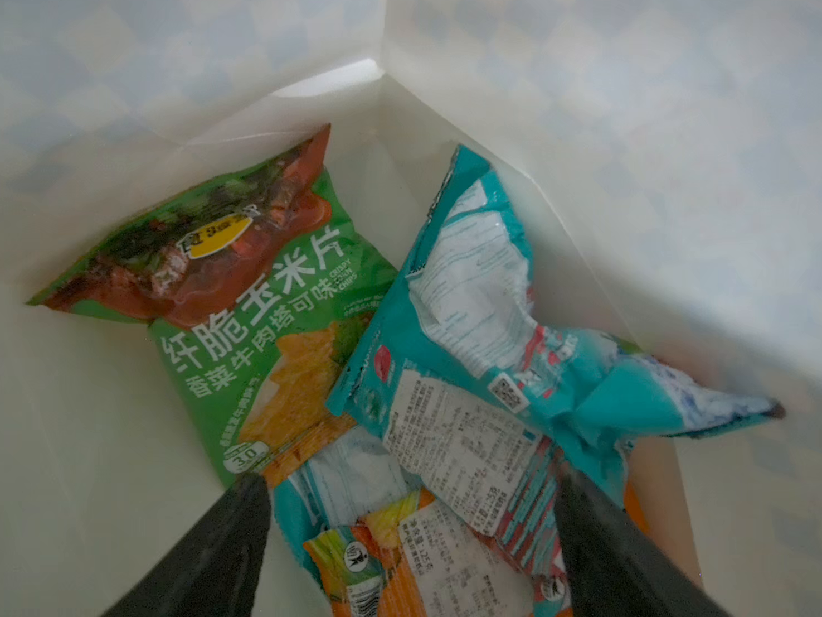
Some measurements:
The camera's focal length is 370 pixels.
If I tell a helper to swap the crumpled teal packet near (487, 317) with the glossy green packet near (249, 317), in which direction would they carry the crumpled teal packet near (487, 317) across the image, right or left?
left
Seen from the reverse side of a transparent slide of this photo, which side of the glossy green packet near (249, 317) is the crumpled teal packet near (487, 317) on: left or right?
left
